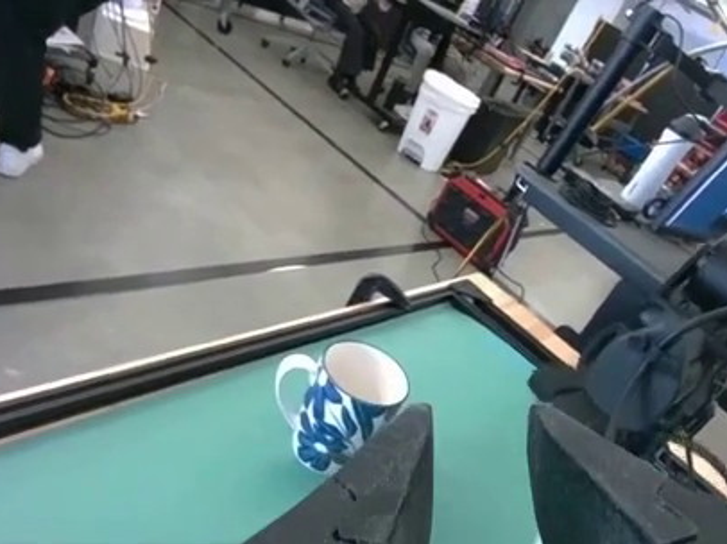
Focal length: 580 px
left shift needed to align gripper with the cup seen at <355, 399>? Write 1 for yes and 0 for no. 1
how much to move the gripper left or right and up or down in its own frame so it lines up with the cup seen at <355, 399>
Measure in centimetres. left by 7.3 cm, down by 16.7 cm
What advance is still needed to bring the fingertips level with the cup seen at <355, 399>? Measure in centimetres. 33.8 cm
